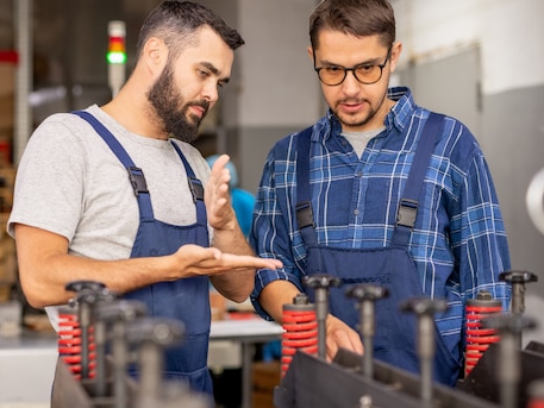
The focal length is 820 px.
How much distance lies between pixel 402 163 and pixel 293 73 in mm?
4351

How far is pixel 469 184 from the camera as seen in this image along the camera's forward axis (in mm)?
1872

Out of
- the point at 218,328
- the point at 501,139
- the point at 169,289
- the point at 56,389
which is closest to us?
the point at 56,389

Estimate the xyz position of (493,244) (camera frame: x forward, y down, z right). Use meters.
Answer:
(1.83, 0.09, 0.48)

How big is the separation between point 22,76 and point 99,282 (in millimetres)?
5638

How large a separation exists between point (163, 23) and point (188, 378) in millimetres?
799

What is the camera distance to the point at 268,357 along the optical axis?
4593mm

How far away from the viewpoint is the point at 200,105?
1.85 metres

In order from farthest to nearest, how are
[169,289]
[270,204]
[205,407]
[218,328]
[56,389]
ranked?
[218,328], [270,204], [169,289], [56,389], [205,407]

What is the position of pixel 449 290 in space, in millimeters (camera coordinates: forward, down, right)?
(1855, 193, 394)

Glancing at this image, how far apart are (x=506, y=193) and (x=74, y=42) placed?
14.6 feet

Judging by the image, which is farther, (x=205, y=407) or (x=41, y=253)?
(x=41, y=253)

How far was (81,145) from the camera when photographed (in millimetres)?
1714

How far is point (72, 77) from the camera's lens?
286 inches

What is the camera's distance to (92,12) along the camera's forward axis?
7402 millimetres

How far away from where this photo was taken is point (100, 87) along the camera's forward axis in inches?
289

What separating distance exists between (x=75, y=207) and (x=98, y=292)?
14.6 inches

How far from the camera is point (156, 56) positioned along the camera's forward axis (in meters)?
1.87

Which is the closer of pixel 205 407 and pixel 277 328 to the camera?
pixel 205 407

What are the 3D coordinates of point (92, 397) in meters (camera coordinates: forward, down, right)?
(1.25, 0.30, -0.27)

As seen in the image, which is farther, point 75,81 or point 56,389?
point 75,81

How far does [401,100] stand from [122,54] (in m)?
1.60

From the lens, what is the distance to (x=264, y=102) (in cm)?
606
